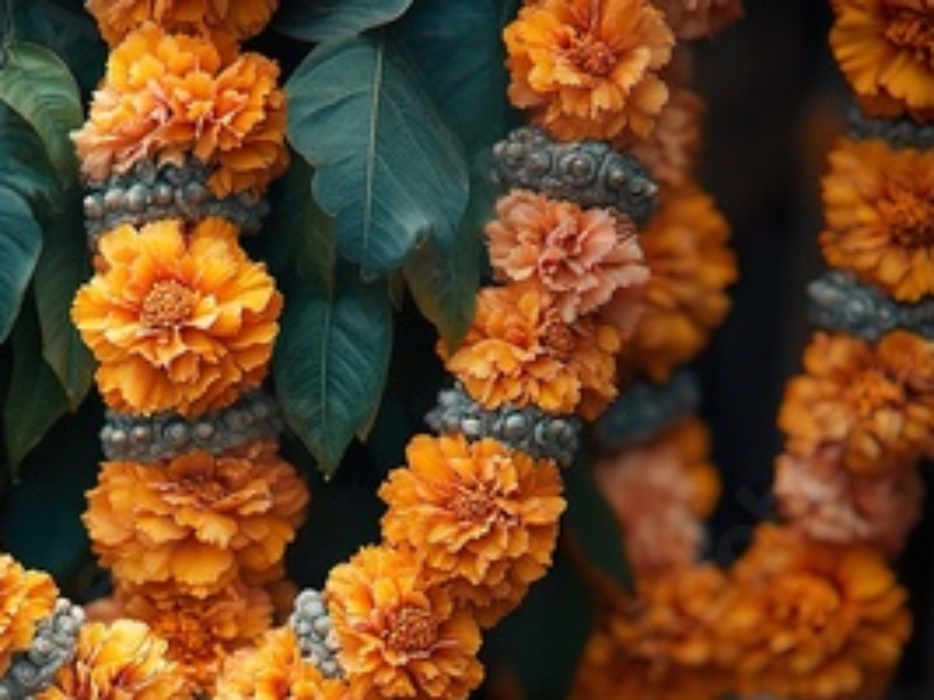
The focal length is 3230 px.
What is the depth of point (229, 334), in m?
0.850
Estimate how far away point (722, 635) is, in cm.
97.5
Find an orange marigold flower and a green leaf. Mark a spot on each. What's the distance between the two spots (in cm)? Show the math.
Orange marigold flower: pixel (197, 519), depth ≈ 87.2 cm
Green leaf: pixel (376, 152), depth ≈ 85.3 cm
Gap across the image ≈ 10.8 cm
Depth gap = 87.2 - 85.3 = 1.9 cm
Straight-line distance = √(gap across the image² + depth gap²) = √(10.8² + 1.9²) = 11.0 cm
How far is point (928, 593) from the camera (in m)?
1.045
